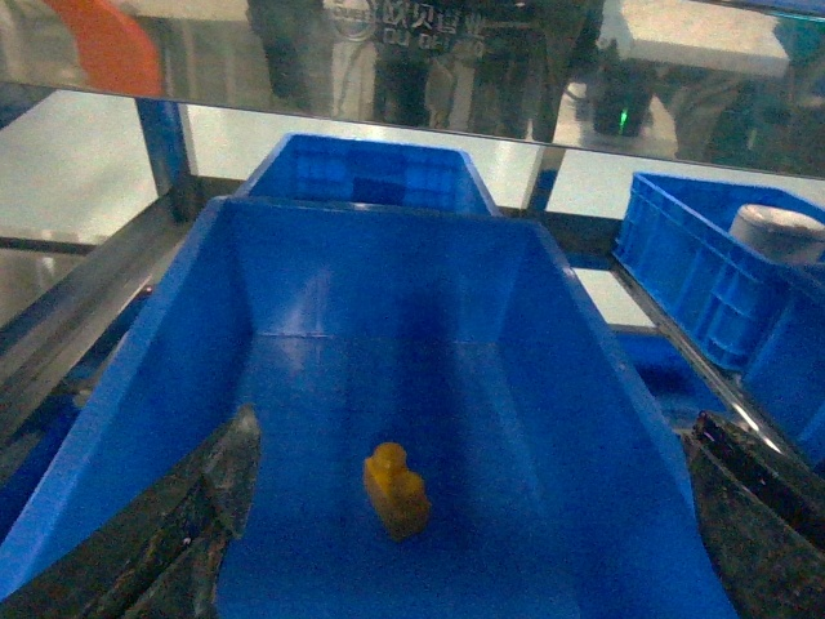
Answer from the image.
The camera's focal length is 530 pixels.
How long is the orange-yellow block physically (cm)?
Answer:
7.6 cm
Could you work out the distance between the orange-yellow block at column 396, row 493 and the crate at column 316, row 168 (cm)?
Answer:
65.2 cm
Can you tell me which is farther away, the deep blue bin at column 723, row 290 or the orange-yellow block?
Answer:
the deep blue bin
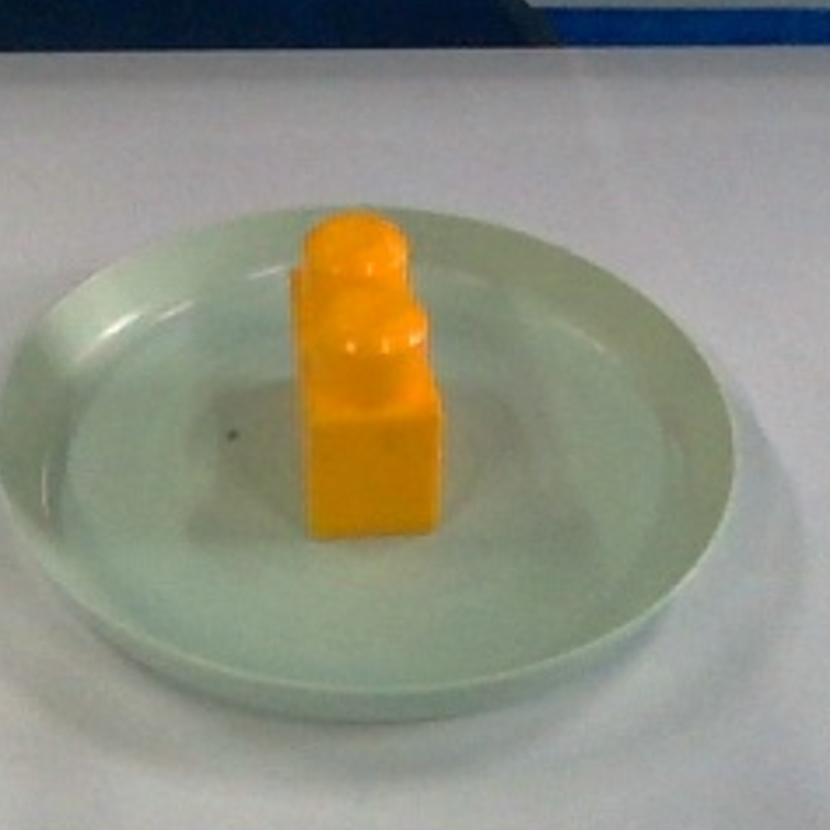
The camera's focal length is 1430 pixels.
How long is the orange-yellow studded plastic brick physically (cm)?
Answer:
7.3 cm
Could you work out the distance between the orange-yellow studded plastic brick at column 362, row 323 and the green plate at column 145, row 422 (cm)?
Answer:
7.9 cm
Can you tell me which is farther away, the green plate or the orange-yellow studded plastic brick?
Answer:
the green plate
